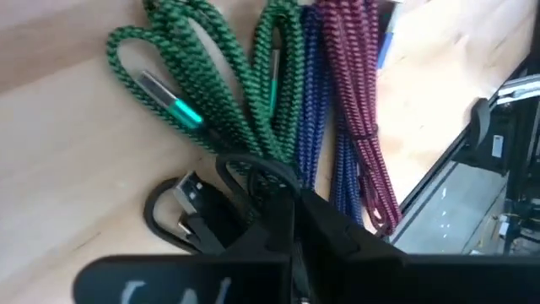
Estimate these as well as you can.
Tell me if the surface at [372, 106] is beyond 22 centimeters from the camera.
No

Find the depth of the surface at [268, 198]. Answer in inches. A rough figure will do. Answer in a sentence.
The range from the camera to the surface at [268, 198] is 5 inches.

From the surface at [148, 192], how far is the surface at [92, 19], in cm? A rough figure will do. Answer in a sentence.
The surface at [92, 19] lies at a distance from the surface at [148, 192] of about 6 centimeters.

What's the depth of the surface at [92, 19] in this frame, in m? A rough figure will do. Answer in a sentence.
The distance from the camera to the surface at [92, 19] is 0.08 meters.

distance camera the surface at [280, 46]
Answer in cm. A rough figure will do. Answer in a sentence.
In this image, the depth of the surface at [280, 46] is roughly 11 centimeters.

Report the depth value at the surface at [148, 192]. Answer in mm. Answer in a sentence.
The distance between the lens and the surface at [148, 192] is 107 millimeters.

